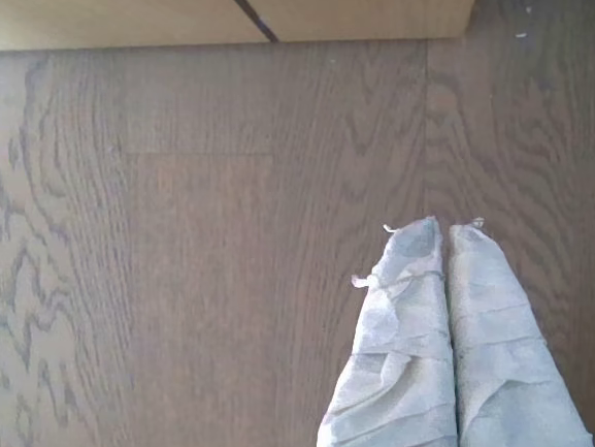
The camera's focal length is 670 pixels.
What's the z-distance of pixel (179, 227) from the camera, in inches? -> 24.0 inches
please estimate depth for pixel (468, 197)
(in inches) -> 22.4 inches
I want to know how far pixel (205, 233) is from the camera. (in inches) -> 23.9 inches
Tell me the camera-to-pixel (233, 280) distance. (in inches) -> 23.8 inches
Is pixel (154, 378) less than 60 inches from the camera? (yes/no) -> yes
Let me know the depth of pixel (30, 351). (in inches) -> 25.1 inches
